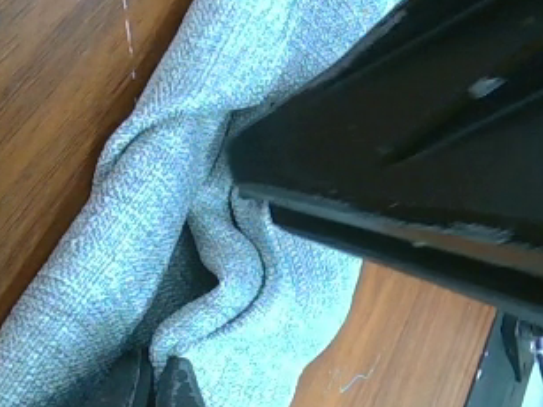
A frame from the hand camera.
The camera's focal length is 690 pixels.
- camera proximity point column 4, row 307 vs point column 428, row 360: Point column 4, row 307.
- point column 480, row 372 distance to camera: 44.1 centimetres.
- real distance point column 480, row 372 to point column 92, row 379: 36.4 centimetres.
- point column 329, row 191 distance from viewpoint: 12.7 centimetres.
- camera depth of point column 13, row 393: 11.1 centimetres.
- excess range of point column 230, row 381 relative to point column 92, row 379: 3.8 centimetres.
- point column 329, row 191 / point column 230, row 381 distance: 5.9 centimetres.
